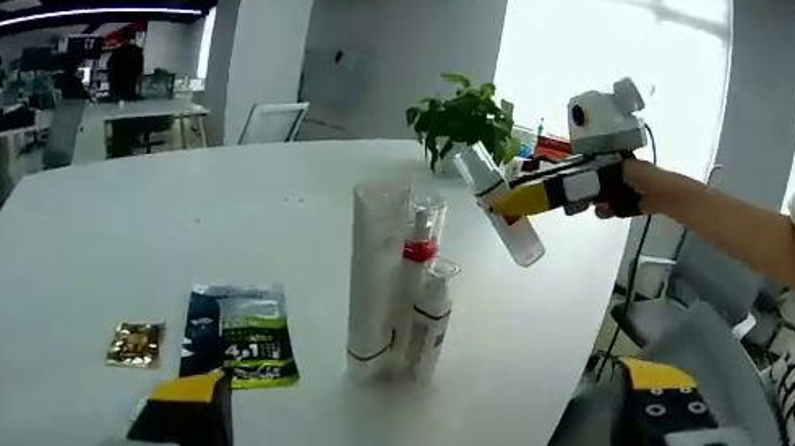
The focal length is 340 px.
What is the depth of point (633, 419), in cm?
6.4
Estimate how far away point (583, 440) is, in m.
0.233
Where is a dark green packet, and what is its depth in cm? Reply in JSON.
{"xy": [236, 334], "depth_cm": 29.9}
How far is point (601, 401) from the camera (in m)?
0.265
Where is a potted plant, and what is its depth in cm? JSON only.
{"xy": [466, 119], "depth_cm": 103.1}
